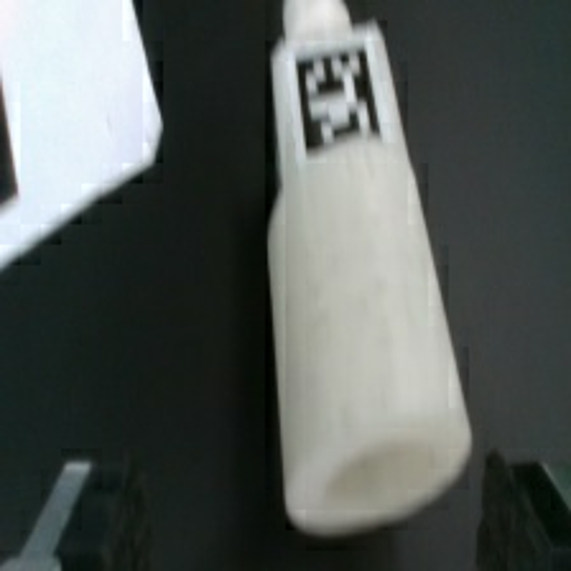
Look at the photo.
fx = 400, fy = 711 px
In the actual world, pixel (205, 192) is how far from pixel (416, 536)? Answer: 9.2 cm.
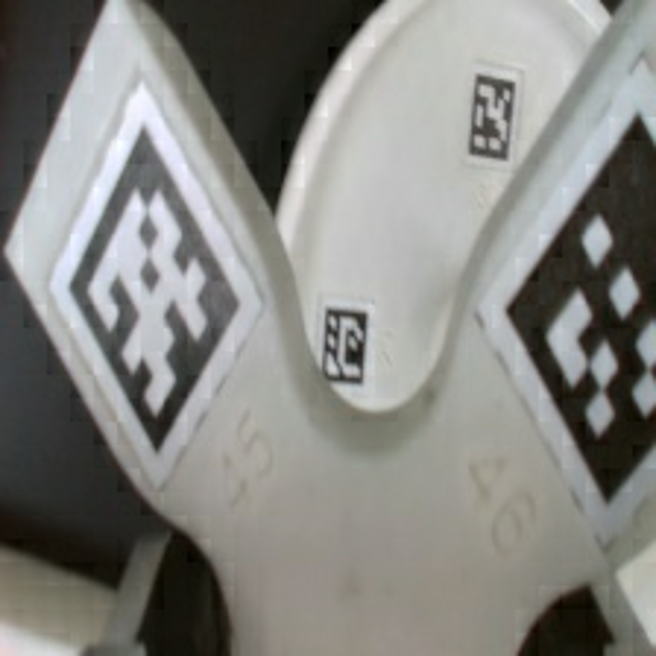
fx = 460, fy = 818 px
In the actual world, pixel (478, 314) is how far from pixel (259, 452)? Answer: 3.4 cm.
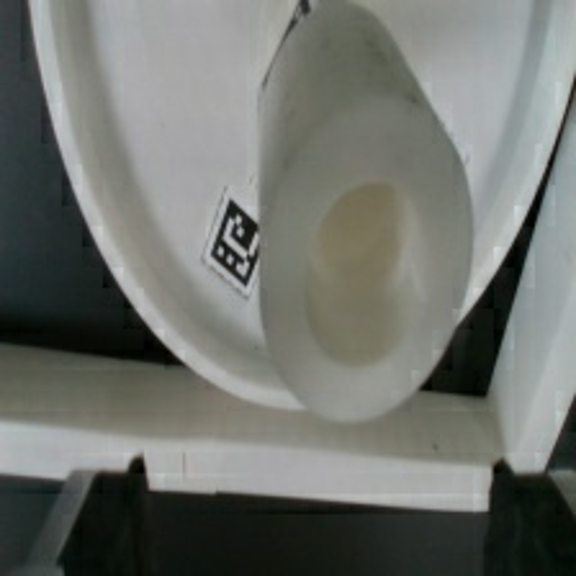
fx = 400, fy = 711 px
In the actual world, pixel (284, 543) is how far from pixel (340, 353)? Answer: 20.5 cm.
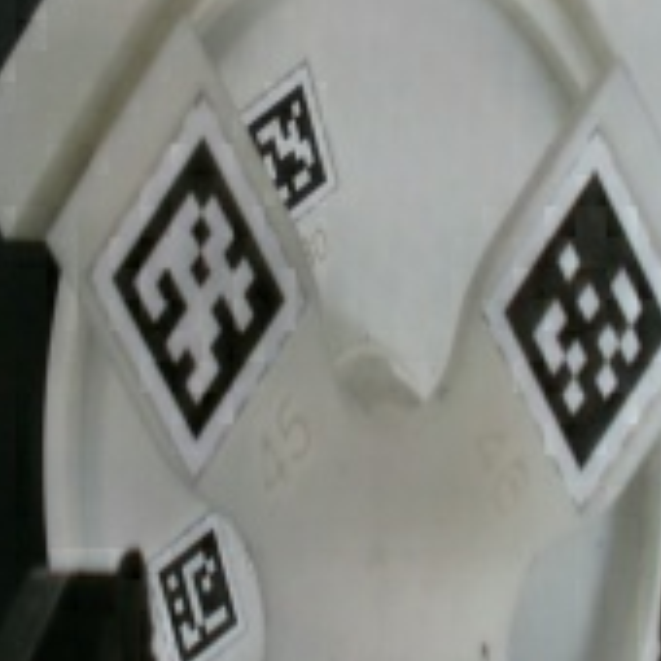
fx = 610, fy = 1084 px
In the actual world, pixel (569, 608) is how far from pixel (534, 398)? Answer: 12.8 cm.
